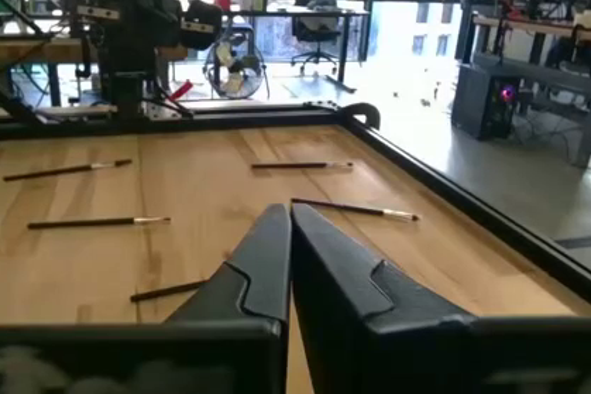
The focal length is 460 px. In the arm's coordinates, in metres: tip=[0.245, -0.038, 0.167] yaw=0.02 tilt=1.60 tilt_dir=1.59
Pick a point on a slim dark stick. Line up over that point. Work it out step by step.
Slim dark stick: at (162, 294)
Going straight down, the gripper lands: below the picture
Offset right in the picture ≈ -0.084 m
Offset up in the picture ≈ 0.214 m
Picture right, in the arm's axes = (cos(yaw), sin(yaw)) = (cos(0.02), sin(0.02)) = (1.000, 0.020)
Picture up, in the arm's axes = (-sin(yaw), cos(yaw)) = (-0.020, 1.000)
Move = offset right × picture right + offset up × picture up = -0.084 × (1.000, 0.020) + 0.214 × (-0.020, 1.000) = (-0.088, 0.212) m
Target = tip + move = (0.245, -0.038) + (-0.088, 0.212) = (0.157, 0.174) m
Length of the move = √((-0.088)² + 0.212²) = 0.230 m
Already lined up (within 0.02 m)? 0.230 ≥ 0.02, so no
